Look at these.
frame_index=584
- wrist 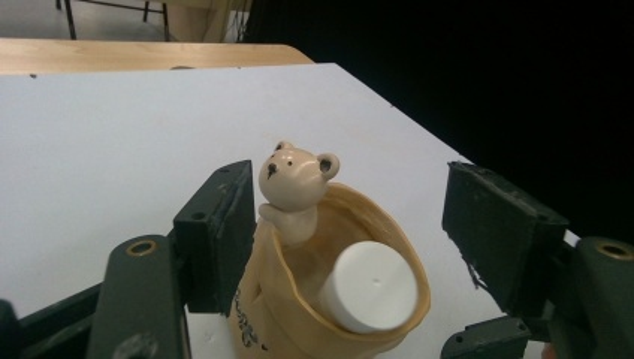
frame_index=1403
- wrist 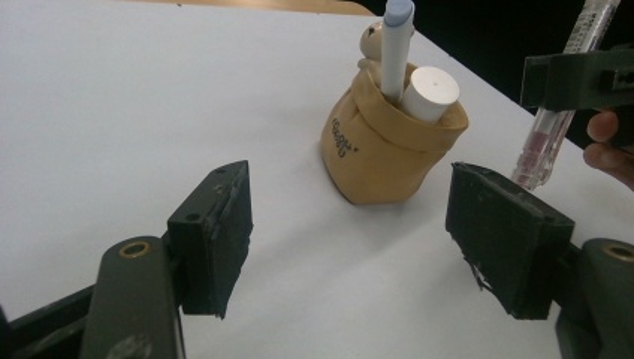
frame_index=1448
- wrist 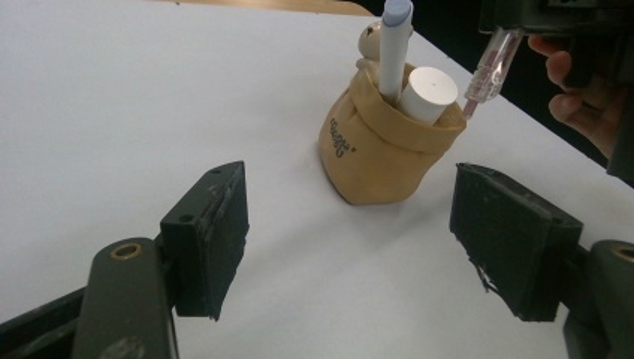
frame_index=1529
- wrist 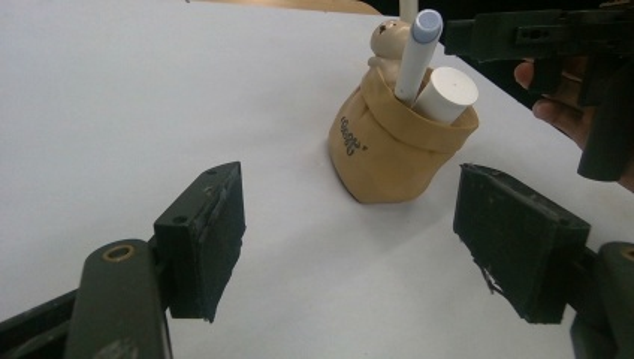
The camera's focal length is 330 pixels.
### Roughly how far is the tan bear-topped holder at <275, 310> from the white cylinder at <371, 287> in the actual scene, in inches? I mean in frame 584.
About 1.5 inches

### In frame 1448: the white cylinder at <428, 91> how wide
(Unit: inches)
About 0.9 inches

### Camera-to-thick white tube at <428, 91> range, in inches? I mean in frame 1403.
About 6.5 inches

